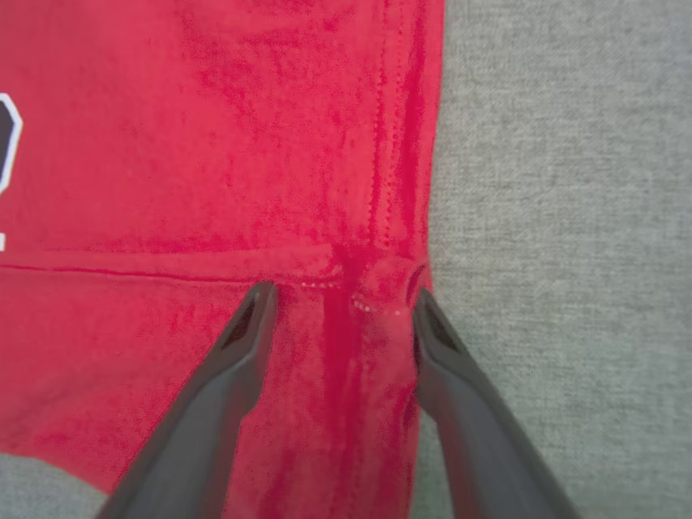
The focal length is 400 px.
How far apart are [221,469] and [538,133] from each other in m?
0.11

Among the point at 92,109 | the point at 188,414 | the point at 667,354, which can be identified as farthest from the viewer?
the point at 92,109

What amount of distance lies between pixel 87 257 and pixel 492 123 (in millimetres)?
129

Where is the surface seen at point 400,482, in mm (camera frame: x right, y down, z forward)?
(14, 58, 104)

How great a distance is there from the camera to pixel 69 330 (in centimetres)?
12.4

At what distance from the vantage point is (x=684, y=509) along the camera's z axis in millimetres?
96

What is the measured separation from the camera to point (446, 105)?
0.370 feet

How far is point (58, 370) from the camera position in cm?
12.4

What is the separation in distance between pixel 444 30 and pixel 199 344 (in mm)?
116

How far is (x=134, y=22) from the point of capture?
0.413ft

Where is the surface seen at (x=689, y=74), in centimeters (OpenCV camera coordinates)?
(8.9, -4.8, 10.4)

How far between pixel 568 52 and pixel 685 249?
5.9cm

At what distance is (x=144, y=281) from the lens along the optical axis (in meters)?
0.12

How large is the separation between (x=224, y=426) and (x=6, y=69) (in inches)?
6.28

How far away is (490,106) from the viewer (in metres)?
0.11

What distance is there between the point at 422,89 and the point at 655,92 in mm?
60

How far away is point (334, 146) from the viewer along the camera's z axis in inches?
4.51

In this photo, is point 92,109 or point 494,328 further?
point 92,109

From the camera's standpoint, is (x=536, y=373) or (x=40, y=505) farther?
(x=40, y=505)

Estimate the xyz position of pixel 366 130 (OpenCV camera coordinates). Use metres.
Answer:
(0.006, -0.036, 0.113)

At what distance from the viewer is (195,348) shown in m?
0.12

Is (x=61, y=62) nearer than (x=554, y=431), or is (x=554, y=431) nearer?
(x=554, y=431)

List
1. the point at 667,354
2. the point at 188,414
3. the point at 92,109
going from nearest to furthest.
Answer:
the point at 188,414
the point at 667,354
the point at 92,109
